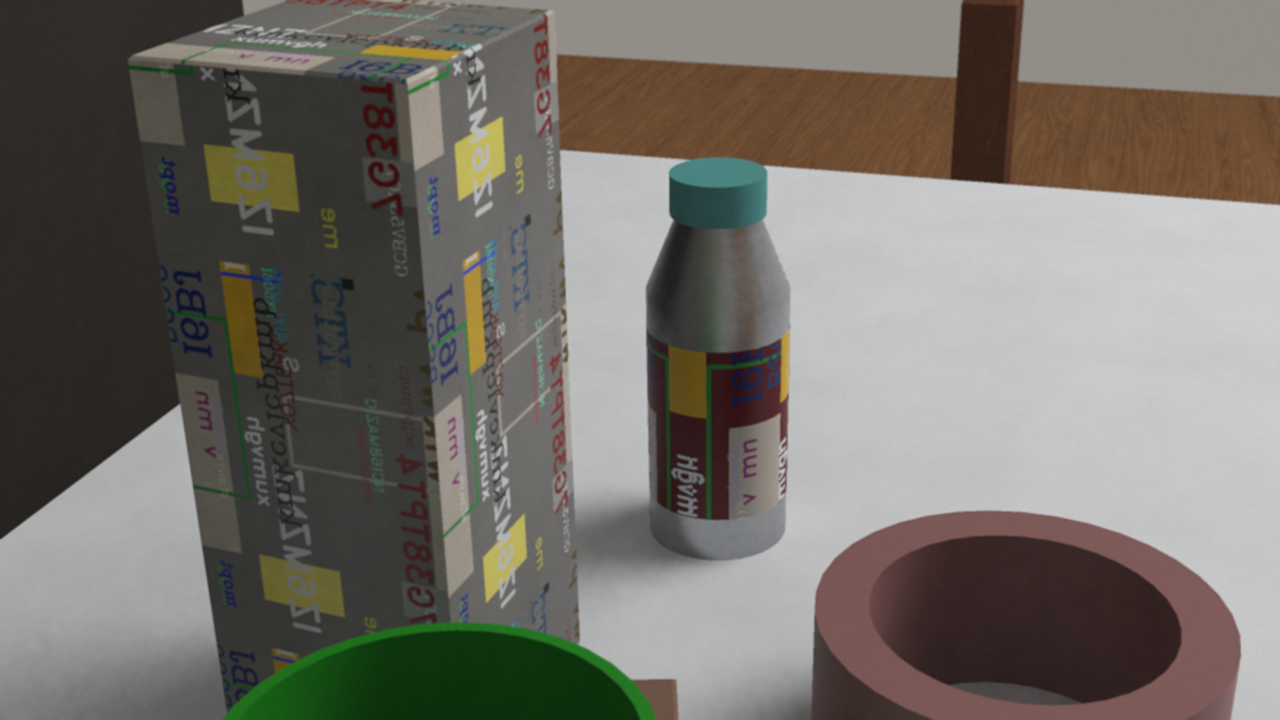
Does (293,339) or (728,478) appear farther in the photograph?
(728,478)

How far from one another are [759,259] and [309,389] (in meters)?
0.167

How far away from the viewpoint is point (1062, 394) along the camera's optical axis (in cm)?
62.4

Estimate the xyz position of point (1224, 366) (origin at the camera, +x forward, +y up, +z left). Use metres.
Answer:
(0.645, -0.003, -0.235)

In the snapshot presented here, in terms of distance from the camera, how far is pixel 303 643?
40.0 centimetres

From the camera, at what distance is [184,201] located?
0.359 metres

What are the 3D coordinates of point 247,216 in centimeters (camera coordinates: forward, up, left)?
(35.4, 3.2, 8.7)

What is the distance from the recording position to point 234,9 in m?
0.967

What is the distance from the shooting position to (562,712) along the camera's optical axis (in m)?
0.335

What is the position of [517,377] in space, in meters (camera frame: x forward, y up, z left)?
(0.394, -0.004, 0.030)

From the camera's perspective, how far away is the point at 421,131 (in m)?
0.333

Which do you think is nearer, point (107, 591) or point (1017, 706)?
point (1017, 706)

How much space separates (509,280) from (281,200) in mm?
60

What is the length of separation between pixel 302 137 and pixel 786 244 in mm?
466

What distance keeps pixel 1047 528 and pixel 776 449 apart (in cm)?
10.1

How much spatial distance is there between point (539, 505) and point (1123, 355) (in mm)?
330

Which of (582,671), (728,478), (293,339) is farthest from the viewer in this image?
(728,478)

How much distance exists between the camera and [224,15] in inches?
37.70

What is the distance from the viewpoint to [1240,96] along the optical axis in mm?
4403

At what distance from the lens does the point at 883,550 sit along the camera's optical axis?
428 mm

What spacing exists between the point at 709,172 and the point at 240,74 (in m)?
0.181

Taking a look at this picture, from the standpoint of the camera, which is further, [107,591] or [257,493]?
[107,591]

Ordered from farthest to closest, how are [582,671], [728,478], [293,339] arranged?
1. [728,478]
2. [293,339]
3. [582,671]
